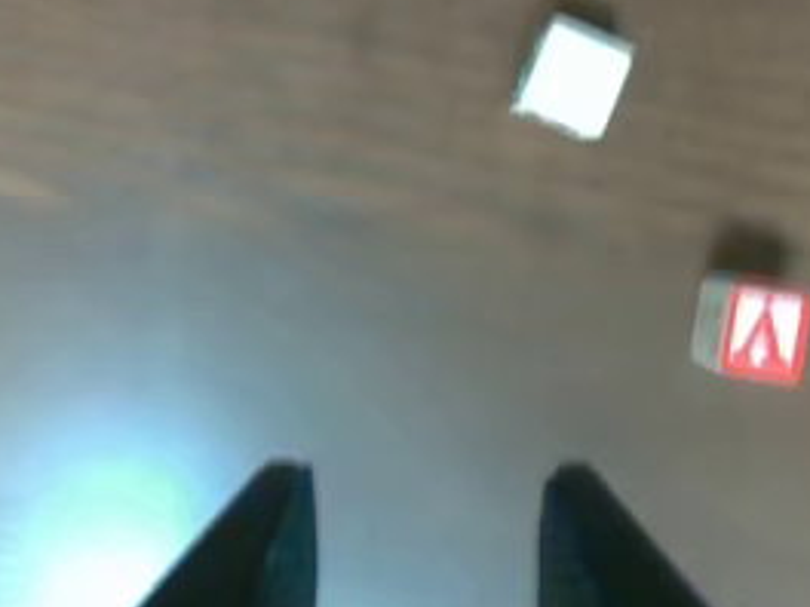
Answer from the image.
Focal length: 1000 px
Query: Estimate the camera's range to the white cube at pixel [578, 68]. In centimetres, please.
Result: Approximately 34.1cm.
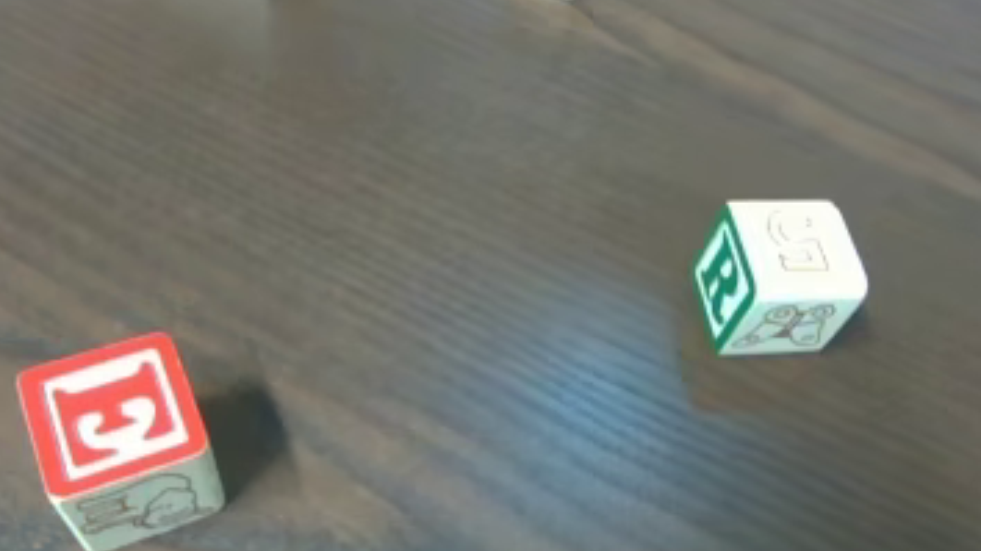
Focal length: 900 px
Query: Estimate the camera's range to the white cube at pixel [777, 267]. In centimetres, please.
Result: Approximately 21.9cm.
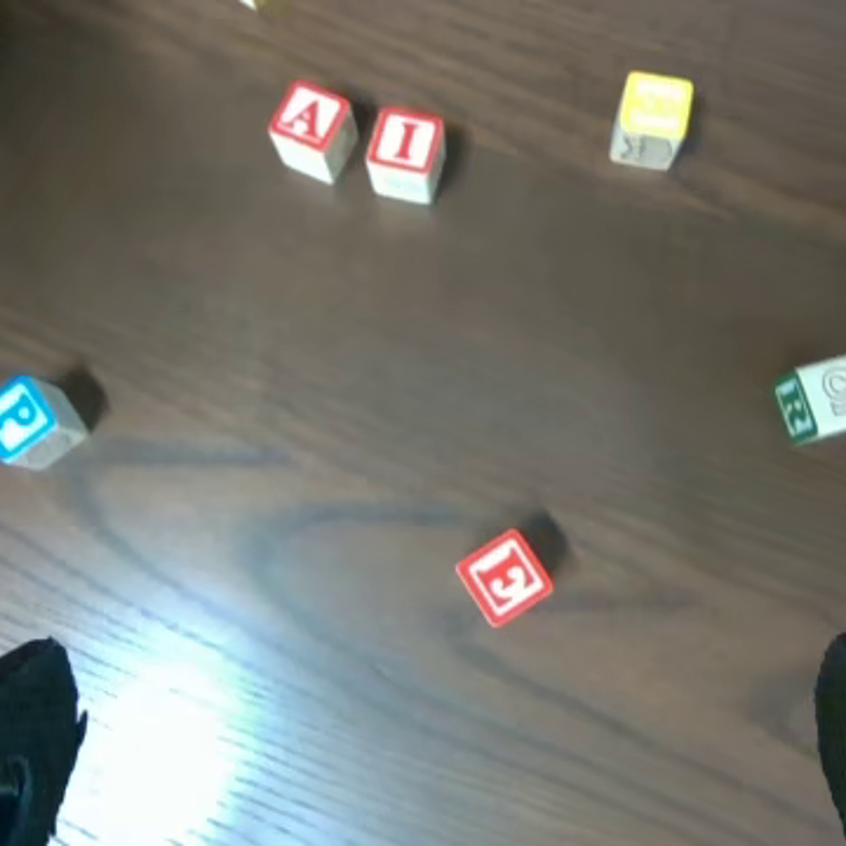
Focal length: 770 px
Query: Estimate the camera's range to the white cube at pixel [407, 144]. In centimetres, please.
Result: Approximately 35.0cm.
